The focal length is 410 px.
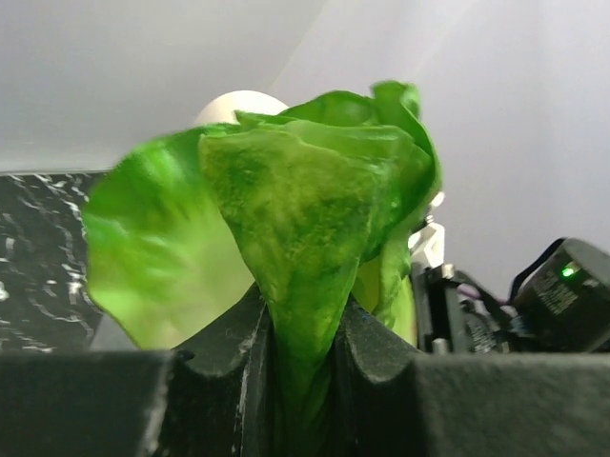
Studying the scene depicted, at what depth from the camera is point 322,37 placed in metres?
0.841

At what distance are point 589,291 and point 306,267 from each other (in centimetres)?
21.8

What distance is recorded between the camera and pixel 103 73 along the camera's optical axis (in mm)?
603

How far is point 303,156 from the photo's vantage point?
0.106 meters

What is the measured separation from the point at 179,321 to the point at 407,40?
2.474 feet

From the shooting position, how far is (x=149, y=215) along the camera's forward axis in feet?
0.513

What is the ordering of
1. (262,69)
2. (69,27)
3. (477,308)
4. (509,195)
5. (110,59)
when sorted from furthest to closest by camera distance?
(262,69) > (509,195) > (110,59) > (69,27) > (477,308)

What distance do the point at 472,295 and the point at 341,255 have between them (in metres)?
0.197

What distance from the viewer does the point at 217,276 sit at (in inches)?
6.21

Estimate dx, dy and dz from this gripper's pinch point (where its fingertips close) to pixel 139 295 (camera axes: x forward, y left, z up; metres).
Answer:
(0.008, 0.062, -0.005)

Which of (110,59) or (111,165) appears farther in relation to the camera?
(111,165)

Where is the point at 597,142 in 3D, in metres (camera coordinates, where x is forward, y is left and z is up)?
(0.637, -0.459, 0.136)

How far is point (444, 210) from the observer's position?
767mm

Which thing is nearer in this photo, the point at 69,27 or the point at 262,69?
the point at 69,27

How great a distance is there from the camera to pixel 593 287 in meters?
0.236

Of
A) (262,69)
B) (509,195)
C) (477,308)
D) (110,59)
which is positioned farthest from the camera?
(262,69)

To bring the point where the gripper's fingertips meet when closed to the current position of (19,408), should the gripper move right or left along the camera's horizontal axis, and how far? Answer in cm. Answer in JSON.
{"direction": "left", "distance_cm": 2.1}

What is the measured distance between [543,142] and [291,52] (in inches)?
20.63

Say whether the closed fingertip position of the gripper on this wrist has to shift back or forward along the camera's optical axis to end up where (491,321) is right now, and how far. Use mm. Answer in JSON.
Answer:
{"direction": "forward", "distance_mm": 118}

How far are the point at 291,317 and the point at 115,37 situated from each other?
613 millimetres

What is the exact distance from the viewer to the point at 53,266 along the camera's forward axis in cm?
51.0

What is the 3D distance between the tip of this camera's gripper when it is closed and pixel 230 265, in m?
0.029

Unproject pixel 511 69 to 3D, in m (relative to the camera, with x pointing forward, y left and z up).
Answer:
(0.684, -0.346, 0.268)

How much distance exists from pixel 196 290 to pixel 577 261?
8.72 inches

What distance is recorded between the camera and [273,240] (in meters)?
0.104

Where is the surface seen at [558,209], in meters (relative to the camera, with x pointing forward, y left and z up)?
(0.678, -0.423, 0.031)

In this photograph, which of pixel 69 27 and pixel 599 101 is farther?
pixel 599 101
